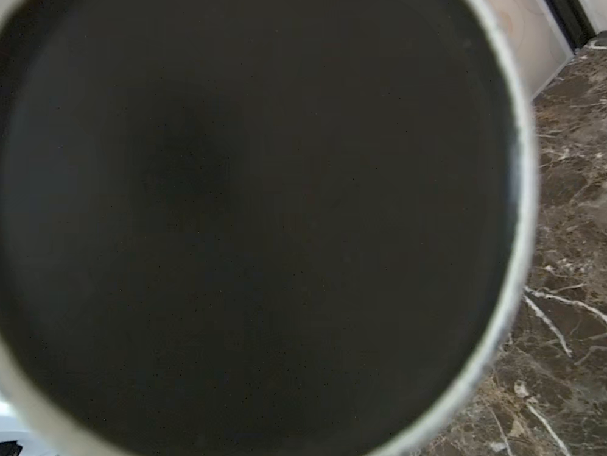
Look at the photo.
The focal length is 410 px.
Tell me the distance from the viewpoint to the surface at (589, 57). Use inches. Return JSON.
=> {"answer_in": 25.3}
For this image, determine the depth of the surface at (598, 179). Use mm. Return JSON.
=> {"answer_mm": 508}
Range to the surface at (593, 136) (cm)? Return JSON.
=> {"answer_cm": 54.9}
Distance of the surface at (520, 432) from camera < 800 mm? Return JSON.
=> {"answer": true}
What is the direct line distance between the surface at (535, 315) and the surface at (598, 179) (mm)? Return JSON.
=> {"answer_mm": 181}
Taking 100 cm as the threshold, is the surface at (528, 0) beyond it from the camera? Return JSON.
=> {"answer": false}
